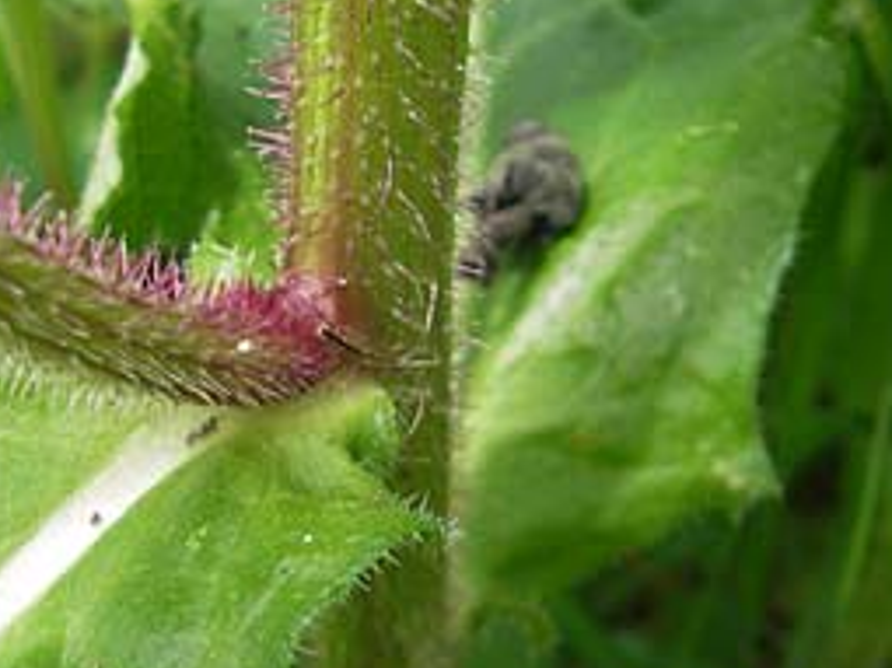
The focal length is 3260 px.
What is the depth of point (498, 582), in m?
0.236
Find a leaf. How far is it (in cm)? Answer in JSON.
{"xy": [659, 162], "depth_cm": 24.6}
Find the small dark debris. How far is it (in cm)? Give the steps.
Pixel: (522, 201)
Edge pixels: (473, 278), (561, 141)
Apparent span = √((561 - 473)² + (278 - 141)²) = 163 px
Actual span ≈ 1.2 cm
Depth = focal length · actual span / apparent span = 3260 · 1.2 / 163 = 24.0 cm
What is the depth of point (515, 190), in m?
0.244
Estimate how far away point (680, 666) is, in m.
0.266
